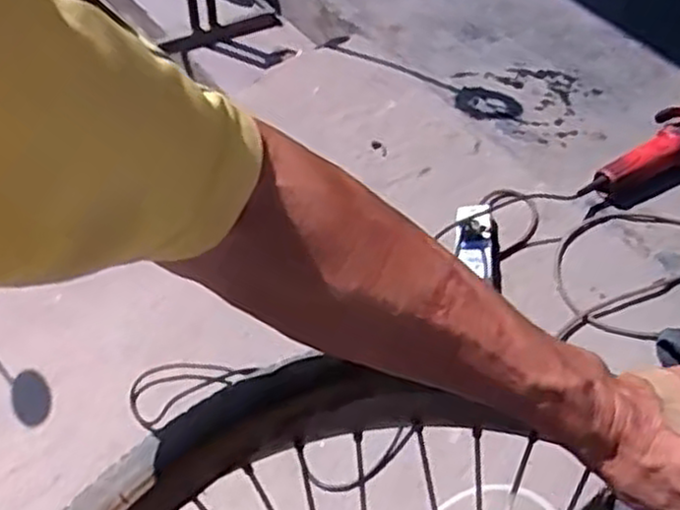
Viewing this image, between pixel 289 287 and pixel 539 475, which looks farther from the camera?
pixel 539 475

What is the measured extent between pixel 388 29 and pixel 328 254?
1.35 m

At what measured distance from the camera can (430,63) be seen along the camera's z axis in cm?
157.4

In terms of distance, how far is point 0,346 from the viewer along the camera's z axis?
56.80 inches

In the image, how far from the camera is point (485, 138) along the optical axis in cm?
149.4

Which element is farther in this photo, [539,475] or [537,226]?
[537,226]

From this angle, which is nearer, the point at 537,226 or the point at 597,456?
the point at 597,456

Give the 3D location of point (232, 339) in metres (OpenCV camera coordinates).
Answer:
(-0.180, 0.142, 1.321)

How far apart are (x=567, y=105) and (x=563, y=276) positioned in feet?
1.44

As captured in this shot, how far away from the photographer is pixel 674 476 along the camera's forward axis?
0.41m

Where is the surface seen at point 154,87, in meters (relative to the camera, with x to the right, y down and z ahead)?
(-0.072, -0.065, 0.306)

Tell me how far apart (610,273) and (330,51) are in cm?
78.6

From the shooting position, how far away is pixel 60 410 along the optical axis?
135.3 centimetres

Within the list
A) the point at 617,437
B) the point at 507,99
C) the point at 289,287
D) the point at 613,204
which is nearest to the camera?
the point at 289,287

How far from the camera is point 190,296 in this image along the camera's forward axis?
136.0 centimetres

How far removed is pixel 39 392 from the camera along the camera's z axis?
1.38 m

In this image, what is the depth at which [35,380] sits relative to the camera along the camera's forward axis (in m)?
1.40

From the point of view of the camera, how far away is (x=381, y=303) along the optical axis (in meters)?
0.39

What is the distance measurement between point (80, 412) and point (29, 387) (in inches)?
4.65

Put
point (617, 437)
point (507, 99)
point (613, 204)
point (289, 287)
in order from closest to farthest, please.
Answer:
point (289, 287)
point (617, 437)
point (613, 204)
point (507, 99)

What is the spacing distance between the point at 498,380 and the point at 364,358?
0.07 m

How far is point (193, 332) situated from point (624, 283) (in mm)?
729

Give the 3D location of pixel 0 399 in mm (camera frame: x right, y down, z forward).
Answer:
(-594, 253, 1389)
